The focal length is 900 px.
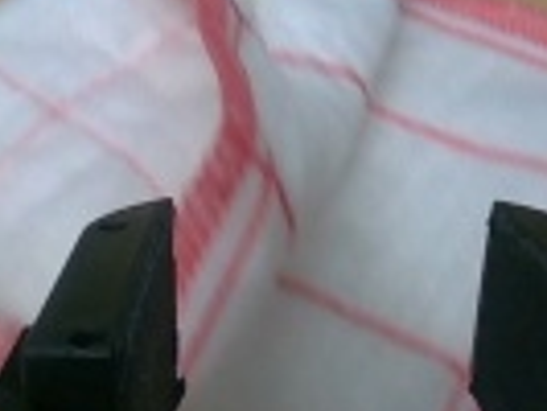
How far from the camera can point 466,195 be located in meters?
0.186

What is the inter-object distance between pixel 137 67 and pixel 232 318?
65 mm

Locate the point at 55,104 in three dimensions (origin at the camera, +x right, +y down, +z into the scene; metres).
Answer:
(-0.047, -0.022, 0.193)

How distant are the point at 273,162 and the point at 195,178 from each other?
16mm

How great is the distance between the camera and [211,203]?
0.567ft

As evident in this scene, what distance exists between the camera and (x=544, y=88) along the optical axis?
0.665ft

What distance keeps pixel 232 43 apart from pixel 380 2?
0.040 m

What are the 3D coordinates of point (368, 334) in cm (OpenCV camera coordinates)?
(1.8, 2.4, 16.7)

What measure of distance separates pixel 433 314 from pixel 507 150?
0.146ft

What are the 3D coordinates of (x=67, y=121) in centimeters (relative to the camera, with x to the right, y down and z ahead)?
(-4.4, -1.8, 19.1)

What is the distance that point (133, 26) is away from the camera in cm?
20.5

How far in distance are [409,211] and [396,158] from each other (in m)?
0.014

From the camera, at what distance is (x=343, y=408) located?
0.158m

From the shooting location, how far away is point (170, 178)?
0.604 ft

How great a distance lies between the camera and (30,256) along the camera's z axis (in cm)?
17.1

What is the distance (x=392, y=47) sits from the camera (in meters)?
0.209

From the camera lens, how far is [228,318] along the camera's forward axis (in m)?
0.167
